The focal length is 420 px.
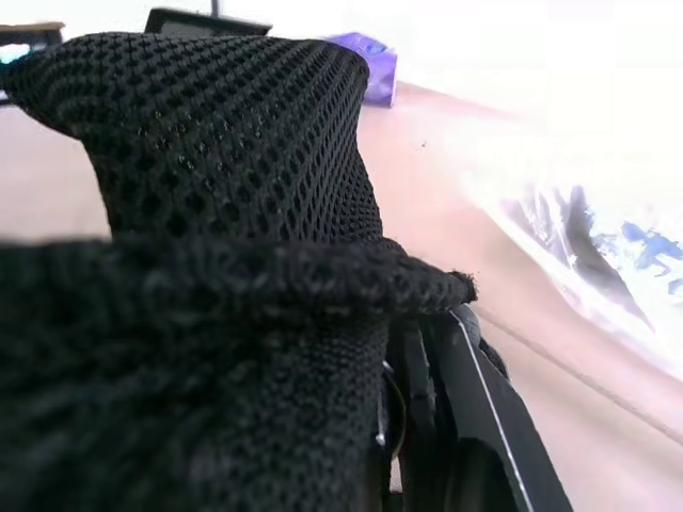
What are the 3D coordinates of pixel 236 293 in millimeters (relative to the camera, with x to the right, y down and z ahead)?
(-10, 4, 42)

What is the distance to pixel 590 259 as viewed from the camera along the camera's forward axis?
25.7 centimetres

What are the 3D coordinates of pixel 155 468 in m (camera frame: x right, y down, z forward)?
(-0.016, 0.019, 0.037)

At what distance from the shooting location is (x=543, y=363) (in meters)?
0.205

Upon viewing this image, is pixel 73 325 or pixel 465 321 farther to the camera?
pixel 465 321

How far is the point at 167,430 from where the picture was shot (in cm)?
3.9

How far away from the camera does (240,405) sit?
0.145 ft

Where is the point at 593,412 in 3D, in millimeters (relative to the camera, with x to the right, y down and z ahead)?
(114, 68, 183)

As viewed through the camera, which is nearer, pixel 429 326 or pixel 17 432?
pixel 17 432

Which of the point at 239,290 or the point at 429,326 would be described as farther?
the point at 429,326

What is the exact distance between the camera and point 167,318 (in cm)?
3.9

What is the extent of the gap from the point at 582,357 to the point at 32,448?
23.1 centimetres

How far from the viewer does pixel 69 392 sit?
0.121 ft

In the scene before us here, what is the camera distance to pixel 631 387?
0.633 ft

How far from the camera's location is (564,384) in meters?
0.196

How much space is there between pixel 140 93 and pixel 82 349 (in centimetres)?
3.2

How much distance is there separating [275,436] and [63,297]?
0.025m

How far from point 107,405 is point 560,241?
0.951 feet

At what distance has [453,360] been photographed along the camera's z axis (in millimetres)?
65

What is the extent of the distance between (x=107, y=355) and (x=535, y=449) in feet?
0.177

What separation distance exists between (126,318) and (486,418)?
4.7 cm
